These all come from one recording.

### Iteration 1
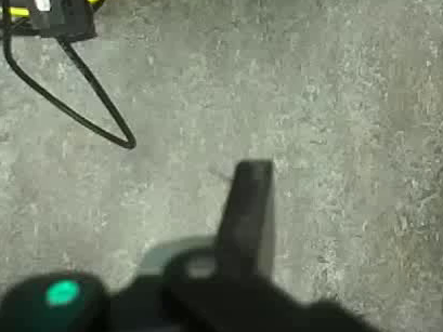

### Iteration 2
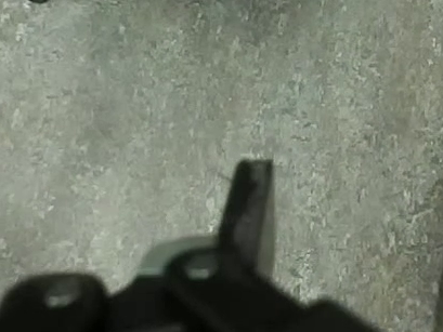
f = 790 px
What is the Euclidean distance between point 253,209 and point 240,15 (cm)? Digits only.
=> 93.5
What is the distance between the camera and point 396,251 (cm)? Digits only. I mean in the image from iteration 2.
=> 106.5
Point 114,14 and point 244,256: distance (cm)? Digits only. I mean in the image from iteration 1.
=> 107.1
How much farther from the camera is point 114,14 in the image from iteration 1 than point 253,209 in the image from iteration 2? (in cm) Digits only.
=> 102.2
